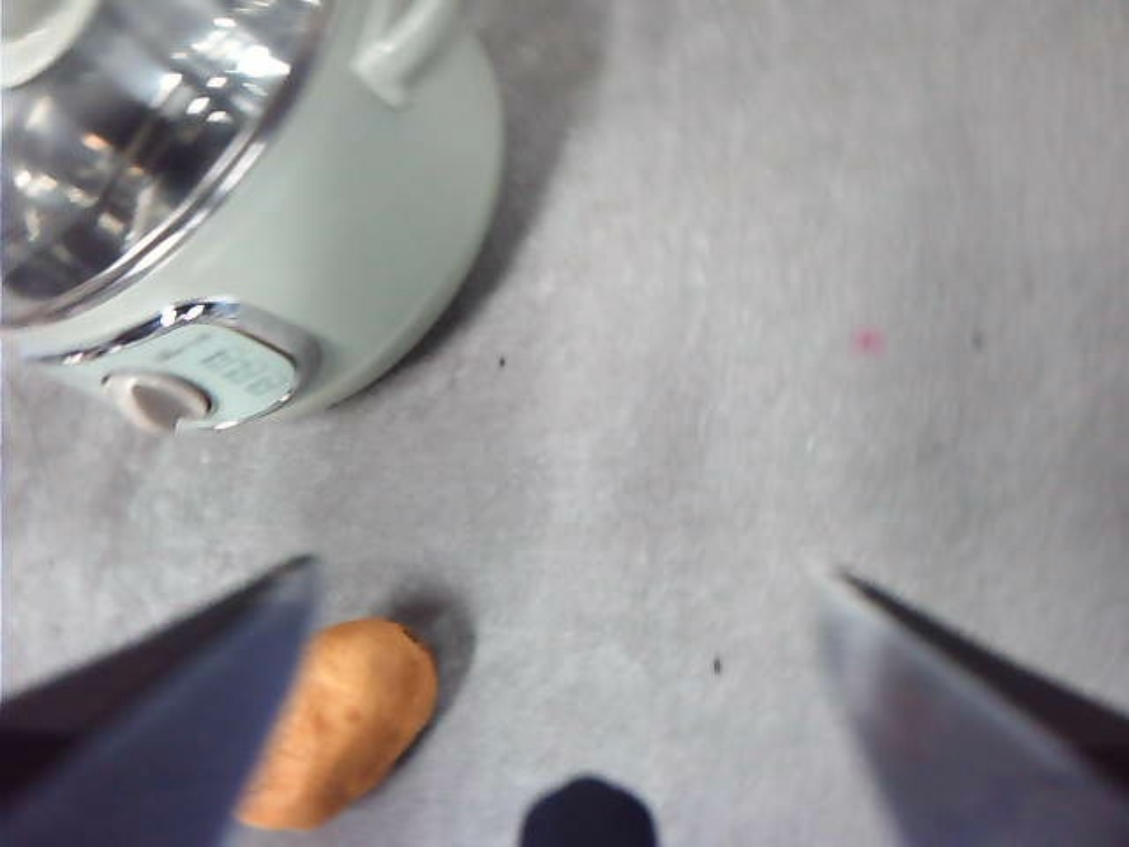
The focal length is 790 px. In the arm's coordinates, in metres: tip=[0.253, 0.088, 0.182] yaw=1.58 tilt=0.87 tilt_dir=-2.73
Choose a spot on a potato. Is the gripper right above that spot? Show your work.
Potato: pixel (344, 717)
Spot straight below the gripper: (784, 677)
Error right in the image ≈ -0.152 m
Error up in the image ≈ -0.014 m
Image right, in the arm's axes = (cos(yaw), sin(yaw)) = (cos(1.58), sin(1.58)) = (-0.009, 1.000)
Image up, in the arm's axes = (-sin(yaw), cos(yaw)) = (-1.000, -0.009)
Move = error right × image right + error up × image up = -0.152 × (-0.009, 1.000) + (-0.014) × (-1.000, -0.009) = (0.015, -0.152) m
Goal = tip + move = (0.253, 0.088) + (0.015, -0.152) = (0.268, -0.064) m
Length of the move = √(0.015² + (-0.152)²) = 0.153 m
Lined up (within 0.02 m)? 0.153 ≥ 0.02, so no
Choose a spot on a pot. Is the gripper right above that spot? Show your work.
Pot: pixel (336, 232)
Spot straight below the gripper: (784, 677)
Error right in the image ≈ -0.136 m
Error up in the image ≈ 0.158 m
Image right, in the arm's axes = (cos(yaw), sin(yaw)) = (cos(1.58), sin(1.58)) = (-0.009, 1.000)
Image up, in the arm's axes = (-sin(yaw), cos(yaw)) = (-1.000, -0.009)
Move = error right × image right + error up × image up = -0.136 × (-0.009, 1.000) + 0.158 × (-1.000, -0.009) = (-0.157, -0.137) m
Goal = tip + move = (0.253, 0.088) + (-0.157, -0.137) = (0.096, -0.049) m
Length of the move = √((-0.157)² + (-0.137)²) = 0.208 m
Lined up (within 0.02 m)? 0.208 ≥ 0.02, so no
